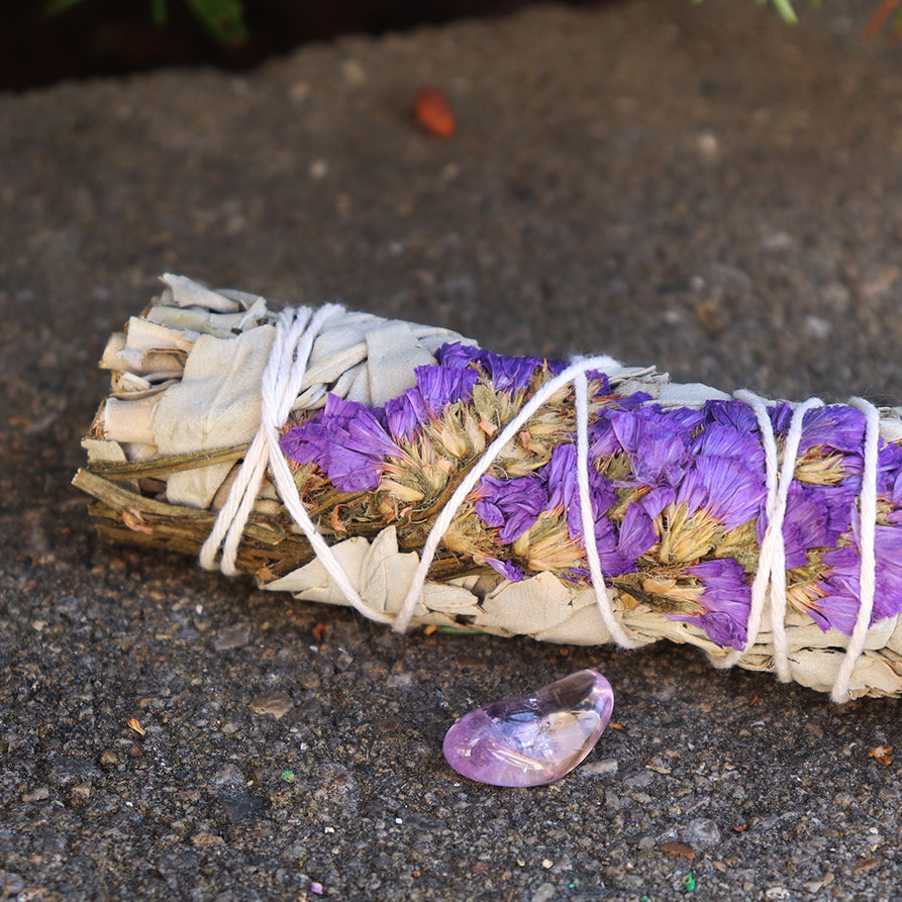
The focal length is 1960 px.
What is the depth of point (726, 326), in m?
0.282
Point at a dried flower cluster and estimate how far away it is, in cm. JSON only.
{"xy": [635, 494], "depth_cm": 21.5}
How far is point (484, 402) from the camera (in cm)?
21.9
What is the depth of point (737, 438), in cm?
21.6
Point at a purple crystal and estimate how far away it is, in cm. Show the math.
Location: (532, 732)
Edges: (451, 765), (613, 700)
Size in the image = sqrt((613 - 451)**2 + (765 - 700)**2) = 175 px
True size ~ 1.9 cm
Distance = focal length * true size / size in the image = 1960 * 1.9 / 175 = 21.3 cm
